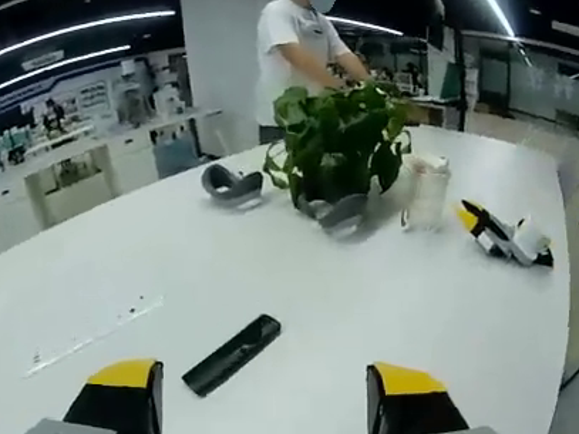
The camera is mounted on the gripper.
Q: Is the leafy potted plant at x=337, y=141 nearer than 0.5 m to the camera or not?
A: No
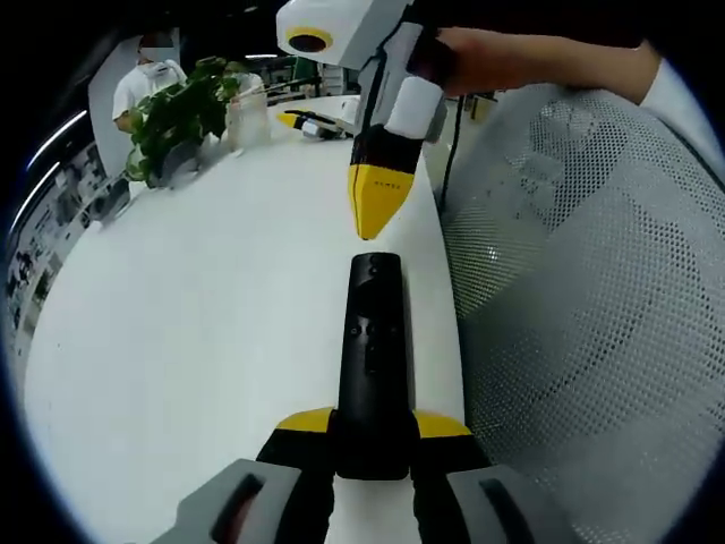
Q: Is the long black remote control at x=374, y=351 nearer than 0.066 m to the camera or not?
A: No
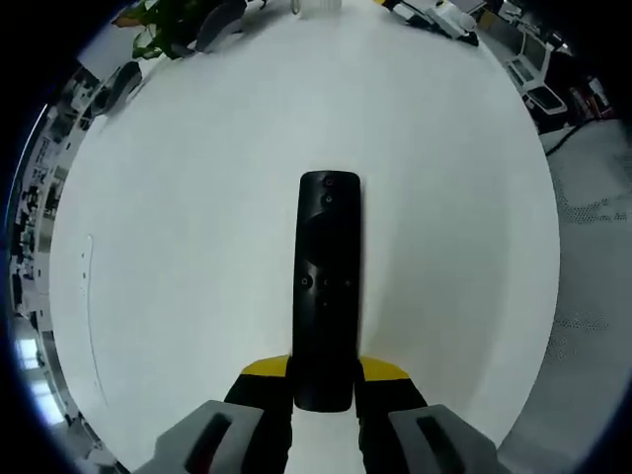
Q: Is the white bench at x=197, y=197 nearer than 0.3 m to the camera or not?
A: Yes
